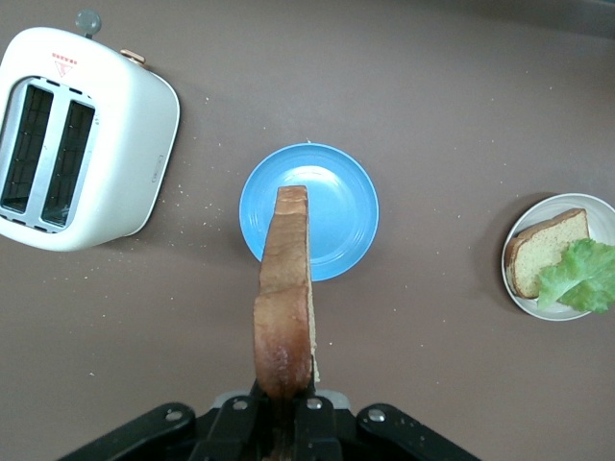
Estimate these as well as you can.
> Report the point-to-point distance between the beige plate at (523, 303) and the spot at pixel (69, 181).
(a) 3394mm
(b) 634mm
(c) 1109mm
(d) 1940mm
b
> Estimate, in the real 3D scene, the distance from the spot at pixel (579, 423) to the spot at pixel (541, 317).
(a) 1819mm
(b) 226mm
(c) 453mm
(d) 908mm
b
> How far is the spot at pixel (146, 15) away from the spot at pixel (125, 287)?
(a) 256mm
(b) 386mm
b
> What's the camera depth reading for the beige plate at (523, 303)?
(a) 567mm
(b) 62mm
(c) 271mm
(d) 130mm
a
